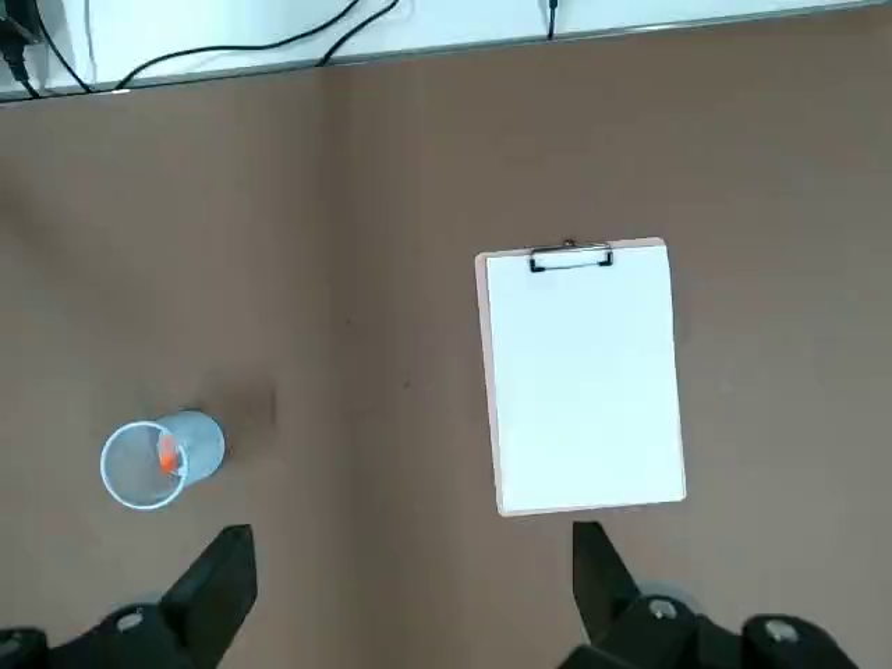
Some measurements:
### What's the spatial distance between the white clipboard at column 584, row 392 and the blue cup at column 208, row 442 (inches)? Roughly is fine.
It's about 17 in.

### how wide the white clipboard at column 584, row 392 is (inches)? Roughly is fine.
It's about 9 in across.

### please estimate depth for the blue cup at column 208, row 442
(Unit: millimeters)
About 602 mm.

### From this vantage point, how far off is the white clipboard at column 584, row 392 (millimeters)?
About 631 mm from the camera.

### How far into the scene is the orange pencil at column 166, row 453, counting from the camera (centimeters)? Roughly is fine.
Depth: 59 cm.

